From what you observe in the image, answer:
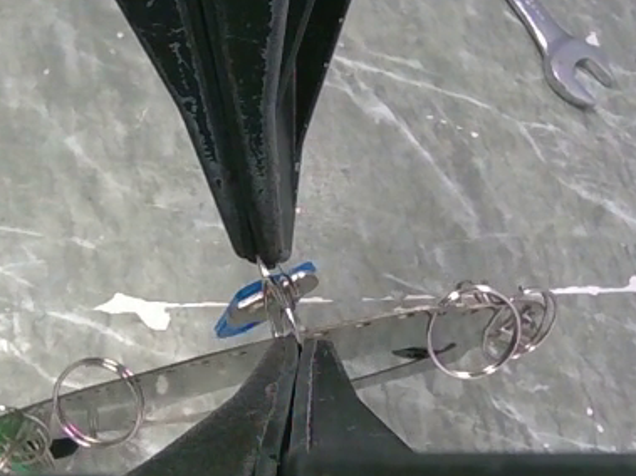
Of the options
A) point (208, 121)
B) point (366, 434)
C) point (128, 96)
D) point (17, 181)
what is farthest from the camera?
point (128, 96)

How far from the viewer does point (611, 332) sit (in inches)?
16.55

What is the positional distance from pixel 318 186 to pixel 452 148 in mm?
91

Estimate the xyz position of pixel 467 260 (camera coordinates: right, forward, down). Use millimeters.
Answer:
(84, 408, 13)

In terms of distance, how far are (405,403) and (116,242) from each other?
0.163 meters

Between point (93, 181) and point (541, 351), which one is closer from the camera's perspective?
point (93, 181)

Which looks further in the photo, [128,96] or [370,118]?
[370,118]

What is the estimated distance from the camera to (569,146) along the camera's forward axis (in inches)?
18.20

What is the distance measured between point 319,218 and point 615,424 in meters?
0.202

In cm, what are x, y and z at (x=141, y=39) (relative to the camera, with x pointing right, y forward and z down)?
(-3.2, 13.3, -3.6)

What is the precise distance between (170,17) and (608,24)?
1.519 ft

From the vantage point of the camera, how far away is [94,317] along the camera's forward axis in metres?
0.335

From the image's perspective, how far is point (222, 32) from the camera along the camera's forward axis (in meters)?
0.130

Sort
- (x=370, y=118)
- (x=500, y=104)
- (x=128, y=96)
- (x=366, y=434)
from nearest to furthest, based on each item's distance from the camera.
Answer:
(x=366, y=434) < (x=128, y=96) < (x=370, y=118) < (x=500, y=104)

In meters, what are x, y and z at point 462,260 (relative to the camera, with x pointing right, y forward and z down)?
(0.081, 0.407, 0.013)

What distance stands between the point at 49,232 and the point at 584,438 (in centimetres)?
29.8

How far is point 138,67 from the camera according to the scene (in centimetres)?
38.9

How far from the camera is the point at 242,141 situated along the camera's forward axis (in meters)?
0.143

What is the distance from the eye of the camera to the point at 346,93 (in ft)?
1.389

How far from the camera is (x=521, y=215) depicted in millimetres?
430

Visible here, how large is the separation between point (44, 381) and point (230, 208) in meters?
0.206

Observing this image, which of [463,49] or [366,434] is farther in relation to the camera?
[463,49]

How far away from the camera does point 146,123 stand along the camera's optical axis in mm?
378
